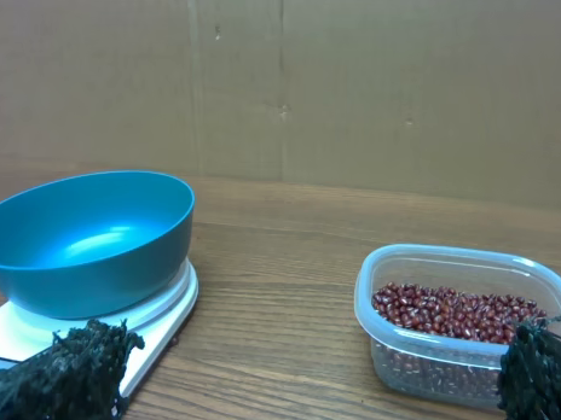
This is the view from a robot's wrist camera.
(1) The blue bowl @ (76, 246) won't move. To reach it, does the white scale @ (10, 337) go up or down in the image?
Solution: up
(2) Which direction, right or left, takes the gripper closer to the blue bowl @ (76, 246)?
Solution: left
(3) Should the white scale @ (10, 337) be moved right or left so that it lands in the horizontal middle of the photo?
Solution: right
(4) Would the fingertips end up beyond the blue bowl @ (76, 246) if the gripper moved forward exactly 12 cm?
Solution: no
(5) Would 37 cm of travel straight ahead put the fingertips further forward than the white scale @ (10, 337)?
Solution: yes
